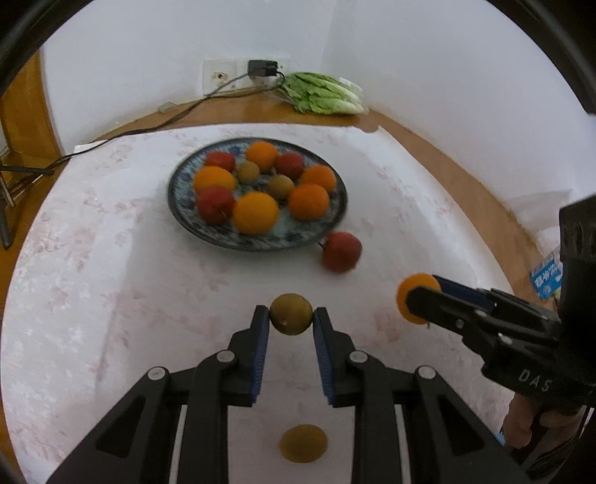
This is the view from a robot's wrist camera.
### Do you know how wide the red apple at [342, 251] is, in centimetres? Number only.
3.0

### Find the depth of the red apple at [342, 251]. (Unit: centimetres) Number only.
16.9

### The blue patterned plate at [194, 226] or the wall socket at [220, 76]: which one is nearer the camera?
blue patterned plate

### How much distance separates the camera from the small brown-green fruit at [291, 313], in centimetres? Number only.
11.5

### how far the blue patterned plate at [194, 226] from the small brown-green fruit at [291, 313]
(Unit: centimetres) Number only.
10.8

